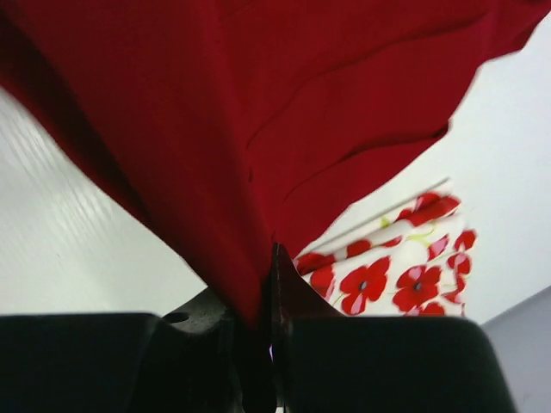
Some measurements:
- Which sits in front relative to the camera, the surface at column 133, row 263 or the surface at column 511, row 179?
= surface at column 133, row 263
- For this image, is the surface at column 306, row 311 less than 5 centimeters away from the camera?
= No.
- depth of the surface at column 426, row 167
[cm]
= 28.9
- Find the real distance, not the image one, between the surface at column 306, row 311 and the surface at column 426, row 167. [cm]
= 25.1
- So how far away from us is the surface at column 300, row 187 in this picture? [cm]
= 23.9
